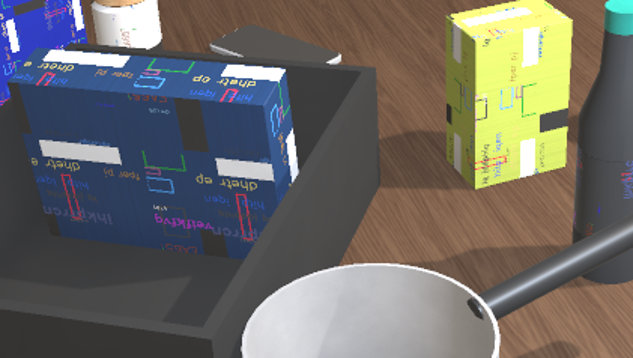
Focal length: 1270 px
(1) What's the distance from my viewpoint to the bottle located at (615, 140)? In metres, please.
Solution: 0.963 m.
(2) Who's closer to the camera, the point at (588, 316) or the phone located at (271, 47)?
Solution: The point at (588, 316).
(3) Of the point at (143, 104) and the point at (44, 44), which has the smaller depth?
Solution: The point at (143, 104).
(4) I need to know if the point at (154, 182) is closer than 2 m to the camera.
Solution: Yes.
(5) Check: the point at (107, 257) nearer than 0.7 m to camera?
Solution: No.
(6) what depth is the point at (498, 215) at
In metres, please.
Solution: 1.129 m.
